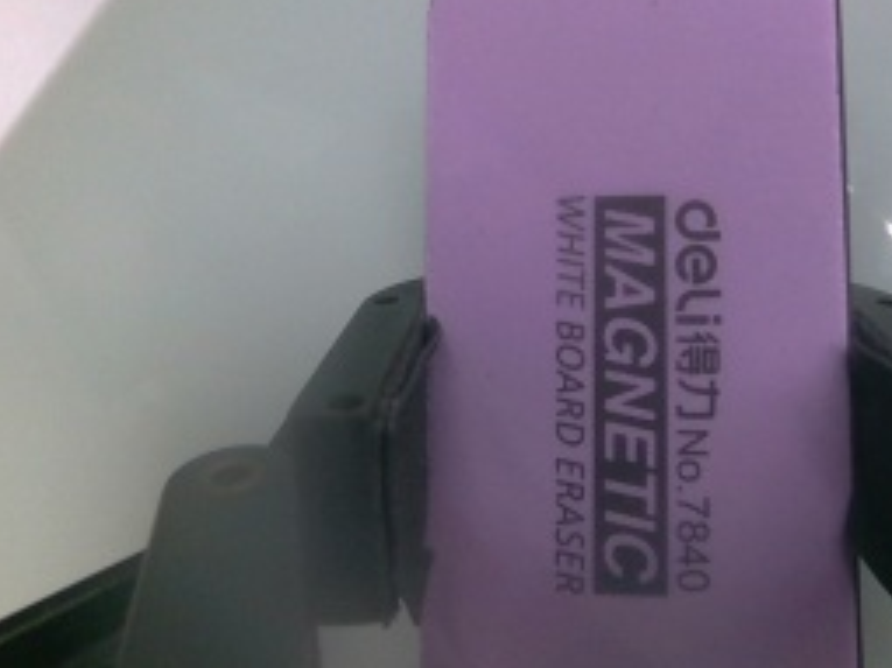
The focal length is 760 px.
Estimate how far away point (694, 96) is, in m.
0.081
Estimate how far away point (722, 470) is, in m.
0.077
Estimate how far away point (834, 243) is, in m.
0.079
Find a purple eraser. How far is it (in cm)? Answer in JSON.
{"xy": [638, 589], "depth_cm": 7.7}
